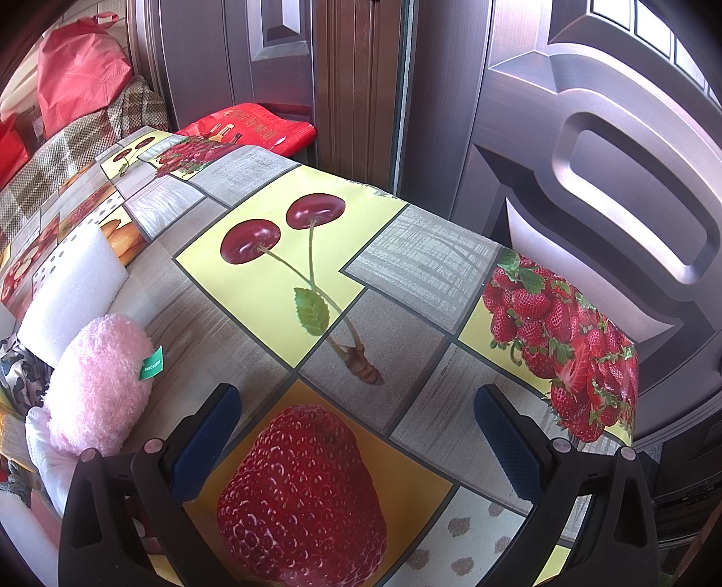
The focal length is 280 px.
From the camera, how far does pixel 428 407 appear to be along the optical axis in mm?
107

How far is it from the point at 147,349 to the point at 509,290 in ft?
0.593

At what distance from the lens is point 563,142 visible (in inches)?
9.09

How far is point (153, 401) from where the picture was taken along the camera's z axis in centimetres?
10.4

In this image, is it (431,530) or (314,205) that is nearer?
(431,530)

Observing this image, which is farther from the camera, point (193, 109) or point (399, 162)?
point (193, 109)

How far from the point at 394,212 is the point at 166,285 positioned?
15.3cm

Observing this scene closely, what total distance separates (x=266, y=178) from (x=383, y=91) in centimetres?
16.4

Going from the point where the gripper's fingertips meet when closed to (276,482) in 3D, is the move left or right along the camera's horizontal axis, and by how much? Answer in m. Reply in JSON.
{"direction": "left", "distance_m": 0.033}

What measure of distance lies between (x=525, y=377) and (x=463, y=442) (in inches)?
1.74

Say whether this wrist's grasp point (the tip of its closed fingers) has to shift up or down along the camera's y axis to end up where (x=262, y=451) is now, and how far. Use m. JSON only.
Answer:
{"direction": "down", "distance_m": 0.021}

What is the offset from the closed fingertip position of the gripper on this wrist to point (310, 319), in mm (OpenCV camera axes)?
(-23, -30, 0)

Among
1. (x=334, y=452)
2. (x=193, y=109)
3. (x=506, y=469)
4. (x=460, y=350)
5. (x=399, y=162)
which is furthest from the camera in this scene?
(x=193, y=109)

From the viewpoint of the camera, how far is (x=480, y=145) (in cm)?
31.5

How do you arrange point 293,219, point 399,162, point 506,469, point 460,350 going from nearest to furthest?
point 506,469
point 460,350
point 293,219
point 399,162

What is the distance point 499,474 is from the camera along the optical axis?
8.8 cm

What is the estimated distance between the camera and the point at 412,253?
0.496ft

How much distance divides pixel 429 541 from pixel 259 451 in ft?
0.251

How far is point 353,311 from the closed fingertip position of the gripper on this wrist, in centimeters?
3.4

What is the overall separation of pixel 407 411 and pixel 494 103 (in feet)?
1.230

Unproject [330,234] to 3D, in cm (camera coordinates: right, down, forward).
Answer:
(-1.6, -4.3, 16.1)

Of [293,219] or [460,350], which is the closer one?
[460,350]

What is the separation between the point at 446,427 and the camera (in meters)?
0.102

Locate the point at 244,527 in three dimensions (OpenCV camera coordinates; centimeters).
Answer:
(-4.4, 8.7, 7.7)

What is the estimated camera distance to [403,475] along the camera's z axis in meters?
0.092

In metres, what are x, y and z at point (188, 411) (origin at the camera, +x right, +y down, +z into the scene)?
(-0.076, 0.047, 0.102)

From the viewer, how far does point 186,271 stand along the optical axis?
15.0cm
